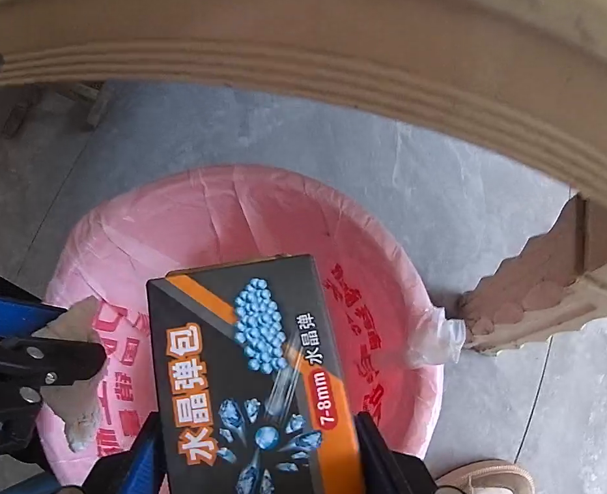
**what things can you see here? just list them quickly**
a black and orange box, a pink plastic liner with red writing, black gripper parts, a beige shoe tip, some tan brown cardboard-like pieces and a grey tiled floor.

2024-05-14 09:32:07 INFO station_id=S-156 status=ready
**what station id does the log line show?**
S-156

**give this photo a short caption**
gripper holding a box over a pink-lined bin

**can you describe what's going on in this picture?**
a gripper is holding a black and orange box with chinese writing and blue beads printed on it. below it is a round bin or basket lined with a pink plastic bag that has red lettering. it all sits on a grey tiled floor, with a curved tan edge across the top and the tip of a shoe at the bottom.

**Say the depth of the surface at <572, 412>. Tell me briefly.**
Close to 42.6 centimetres.

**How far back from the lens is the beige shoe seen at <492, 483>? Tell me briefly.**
It's 35.2 centimetres away.

